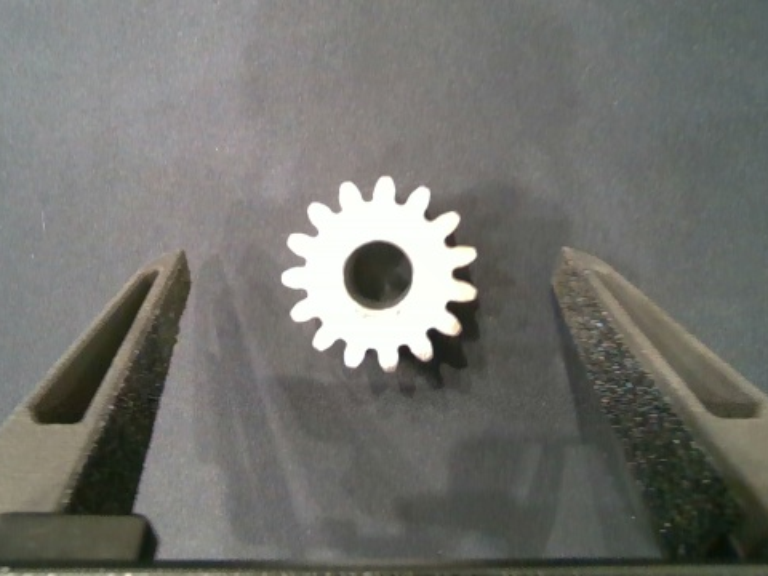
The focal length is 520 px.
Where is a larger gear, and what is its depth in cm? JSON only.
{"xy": [375, 304], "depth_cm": 11.5}
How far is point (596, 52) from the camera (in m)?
0.127
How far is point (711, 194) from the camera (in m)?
0.125
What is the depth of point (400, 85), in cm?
13.4
